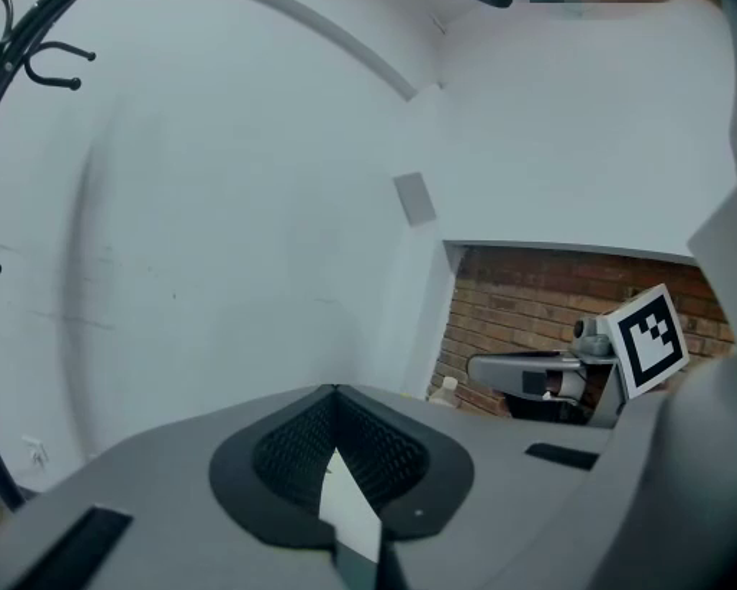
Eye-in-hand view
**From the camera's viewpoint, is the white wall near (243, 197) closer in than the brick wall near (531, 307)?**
yes

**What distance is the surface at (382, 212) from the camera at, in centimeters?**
roughly 87.8 cm

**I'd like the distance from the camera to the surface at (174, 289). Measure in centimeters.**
roughly 44.1 cm

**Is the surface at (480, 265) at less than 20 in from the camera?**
no

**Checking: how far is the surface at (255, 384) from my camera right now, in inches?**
roughly 25.0 in

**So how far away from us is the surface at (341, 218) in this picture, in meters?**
roughly 0.752 m

